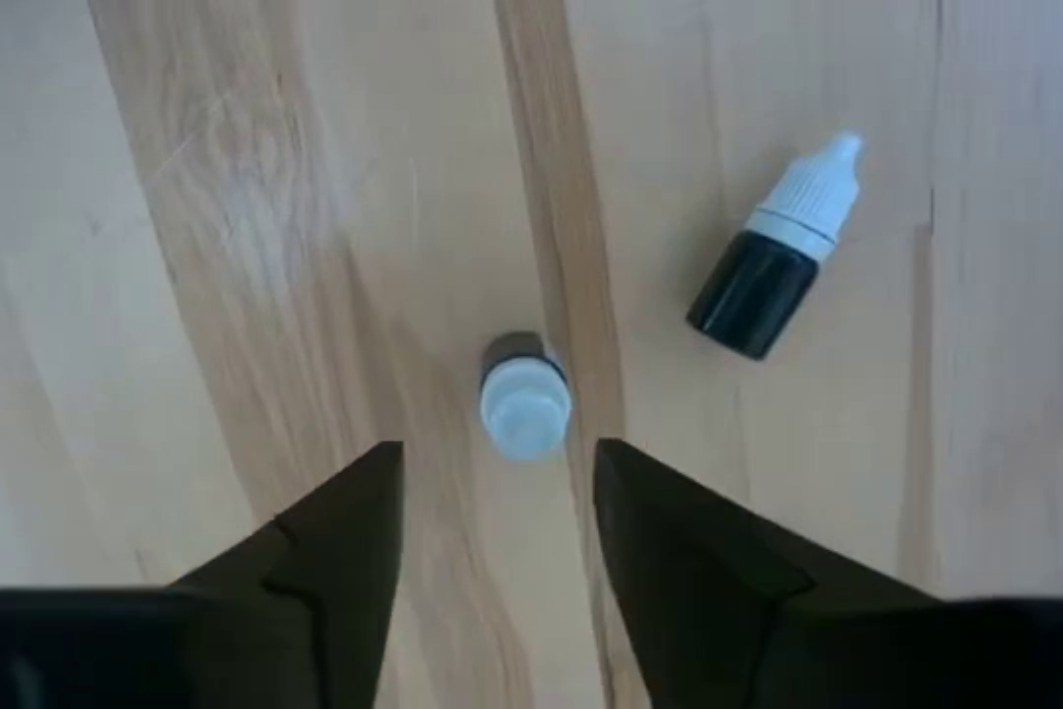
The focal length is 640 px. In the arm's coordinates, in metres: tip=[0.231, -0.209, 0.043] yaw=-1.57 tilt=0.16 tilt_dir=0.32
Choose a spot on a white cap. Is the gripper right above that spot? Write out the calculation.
White cap: at (526, 400)
Spot straight below the gripper: (502, 444)
Error right in the image ~ 0.004 m
Error up in the image ~ 0.009 m
Image right, in the arm's axes = (cos(yaw), sin(yaw)) = (cos(-1.57), sin(-1.57)) = (0.001, -1.000)
Image up, in the arm's axes = (-sin(yaw), cos(yaw)) = (1.000, 0.001)
Move = error right * image right + error up * image up = 0.004 * (0.001, -1.000) + 0.009 * (1.000, 0.001) = (0.009, -0.004) m
Goal = tip + move = (0.231, -0.209) + (0.009, -0.004) = (0.240, -0.213) m
Length of the move = sqrt(0.009**2 + (-0.004)**2) = 0.010 m
Lined up (within 0.02 m)? 0.010 < 0.02, so yes
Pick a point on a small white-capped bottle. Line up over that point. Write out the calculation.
Small white-capped bottle: at (762, 276)
Spot straight below the gripper: (502, 444)
Error right in the image ~ 0.055 m
Error up in the image ~ 0.031 m
Image right, in the arm's axes = (cos(yaw), sin(yaw)) = (cos(-1.57), sin(-1.57)) = (0.001, -1.000)
Image up, in the arm's axes = (-sin(yaw), cos(yaw)) = (1.000, 0.001)
Move = error right * image right + error up * image up = 0.055 * (0.001, -1.000) + 0.031 * (1.000, 0.001) = (0.031, -0.055) m
Goal = tip + move = (0.231, -0.209) + (0.031, -0.055) = (0.262, -0.264) m
Length of the move = sqrt(0.031**2 + (-0.055)**2) = 0.063 m
Lined up before moving (within 0.02 m)? 0.063 >= 0.02, so no
